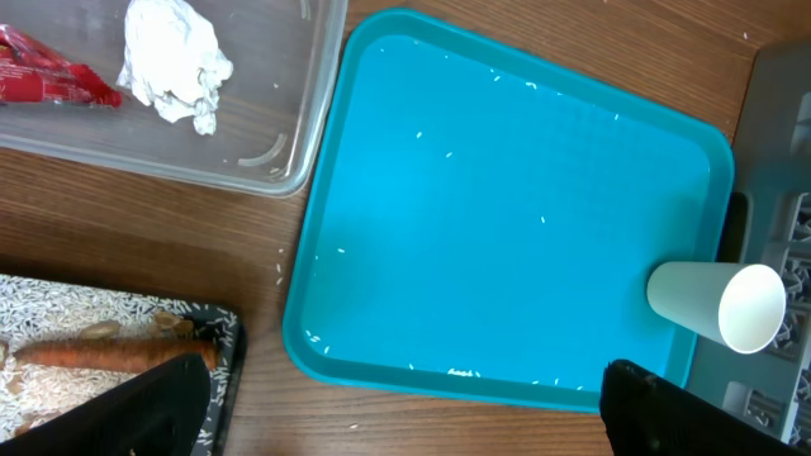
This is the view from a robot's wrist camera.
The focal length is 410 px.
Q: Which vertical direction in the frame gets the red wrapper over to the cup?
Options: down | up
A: down
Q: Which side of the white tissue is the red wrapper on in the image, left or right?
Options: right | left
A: left
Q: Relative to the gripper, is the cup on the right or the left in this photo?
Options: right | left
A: right
